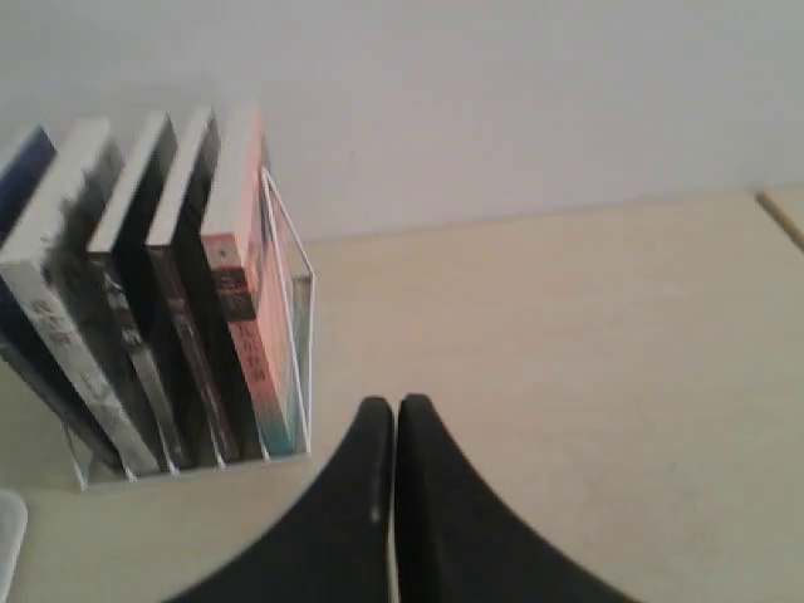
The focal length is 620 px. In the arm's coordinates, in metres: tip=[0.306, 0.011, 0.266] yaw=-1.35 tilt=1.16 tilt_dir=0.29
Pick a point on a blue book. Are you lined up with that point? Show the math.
Blue book: pixel (21, 163)
Where the gripper would land if lowered vertically: below the image
Error right in the image ≈ -0.247 m
Error up in the image ≈ 0.261 m
Image right, in the arm's axes = (cos(yaw), sin(yaw)) = (cos(-1.35), sin(-1.35)) = (0.219, -0.976)
Image up, in the arm's axes = (-sin(yaw), cos(yaw)) = (0.976, 0.219)
Move = error right × image right + error up × image up = -0.247 × (0.219, -0.976) + 0.261 × (0.976, 0.219) = (0.201, 0.298) m
Goal = tip + move = (0.306, 0.011) + (0.201, 0.298) = (0.507, 0.309) m
Distance to move = √(0.201² + 0.298²) = 0.359 m
Lined up (within 0.02 m)? 0.359 ≥ 0.02, so no
